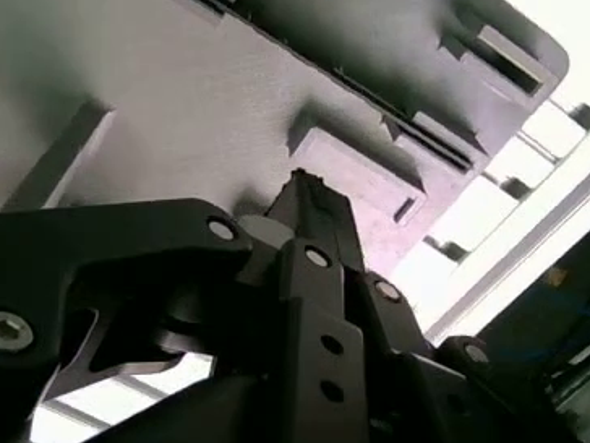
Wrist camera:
Q1. Could you work out the distance between point (396, 177) and point (34, 265) (inches)? Just the number.
A1. 8

Q2. Is the gap between the camera and point (34, 265) smaller than 4.6 inches? (yes/no)
A2. Yes.

Q3. depth of point (216, 111)
Answer in inches. Just the number.
A3. 10

Q4. For this image, determine the depth of point (396, 177). Answer in inches. Just the number.
A4. 10

Q5. Point (175, 90) nearer to the lens than point (47, 335)? (yes/no)
A5. No.

Q6. Range to point (349, 185) (inches)? Just the number.
A6. 10

Q7. What's the range from the camera to point (534, 312) (inches)? Just the number.
A7. 52

Q8. Calculate the distance from point (47, 335) to point (216, 111). Answer in inches. Just the number.
A8. 7

